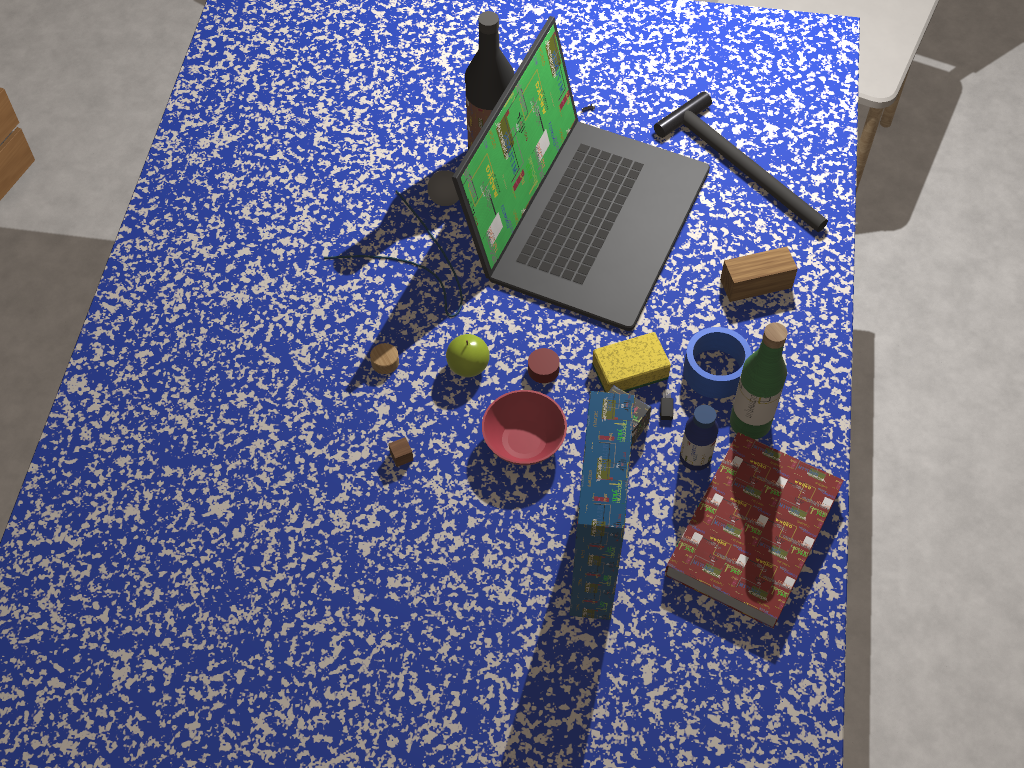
(1) The cylinder @ (543, 365) vs the point at (855, 479), which is nearer the lens?
Solution: The cylinder @ (543, 365)
(2) The point at (121, 404) closer than the box @ (602, 504)? Answer yes or no.
Solution: No
(3) Pick the farther one: the point at (791, 460) or the point at (556, 125).
Solution: The point at (556, 125)
(4) Give the depth of the bottle @ (760, 385) relative to the camera. I need it in meters.
Solution: 1.86 meters
(5) Is the gap between the camera and the point at (857, 525) smaller than 6 meters? Answer yes or no.
Solution: Yes
